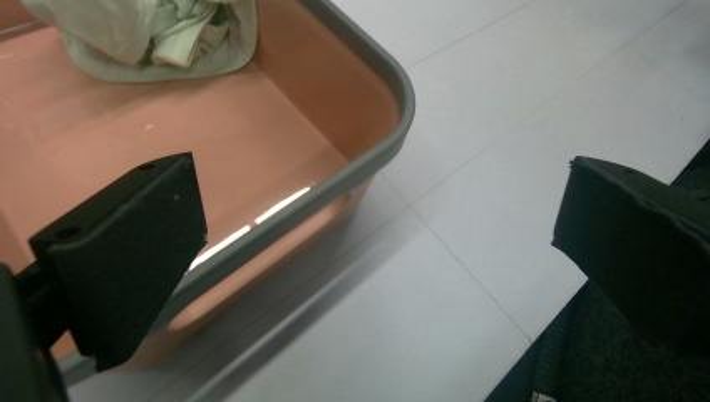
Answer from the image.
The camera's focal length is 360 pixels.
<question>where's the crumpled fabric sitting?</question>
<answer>in the orange-pink bin</answer>
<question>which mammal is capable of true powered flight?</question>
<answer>Bats are the only mammals capable of true powered flight.</answer>
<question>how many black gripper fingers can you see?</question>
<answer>There are two black gripper fingers.</answer>
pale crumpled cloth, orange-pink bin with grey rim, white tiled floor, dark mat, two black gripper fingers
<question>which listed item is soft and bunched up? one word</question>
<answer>cloth</answer>
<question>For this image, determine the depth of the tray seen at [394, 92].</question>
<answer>The tray seen at [394, 92] sits about 173 mm away.</answer>
